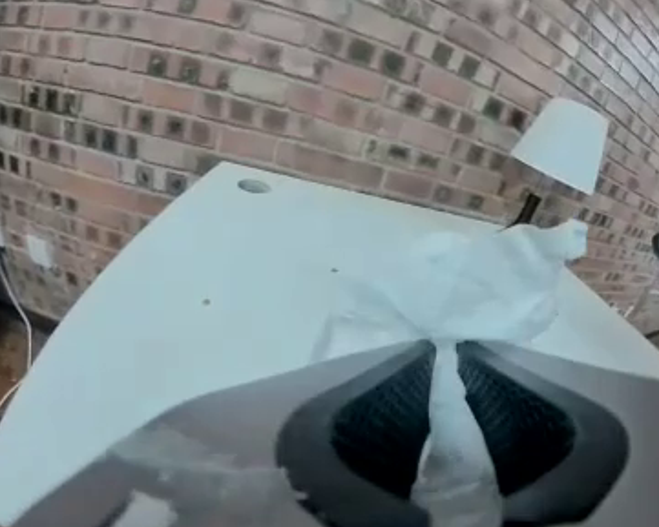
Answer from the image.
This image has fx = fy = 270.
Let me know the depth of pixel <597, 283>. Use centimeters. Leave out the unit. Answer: 84.2
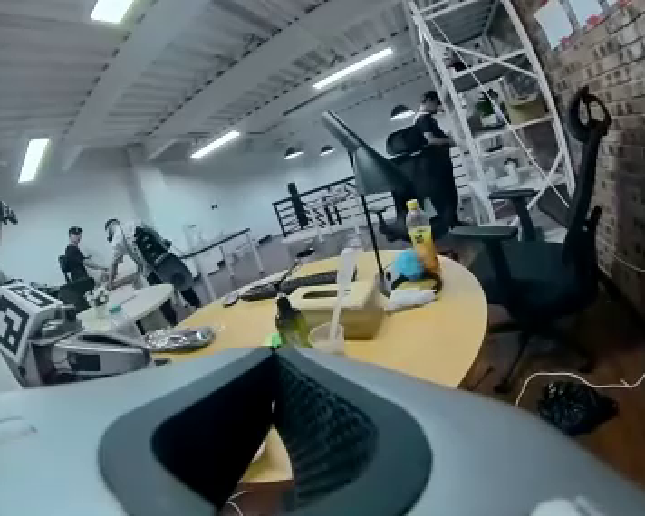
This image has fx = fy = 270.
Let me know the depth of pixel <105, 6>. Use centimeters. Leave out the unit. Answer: 79.4
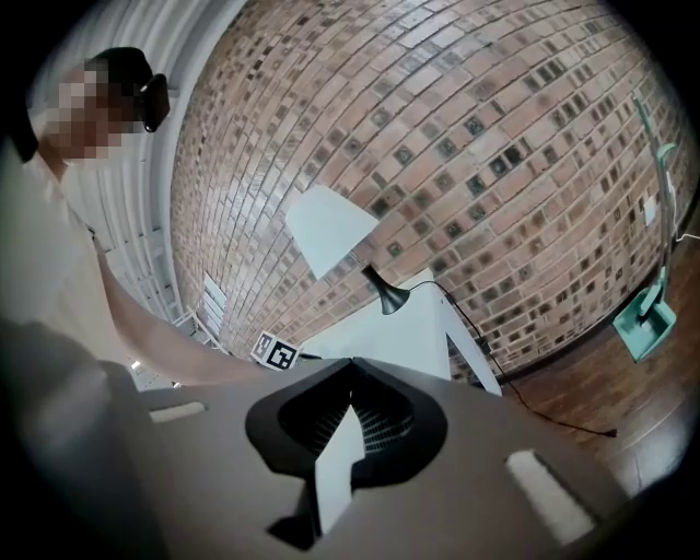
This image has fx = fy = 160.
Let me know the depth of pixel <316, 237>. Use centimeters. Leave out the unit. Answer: 35.3
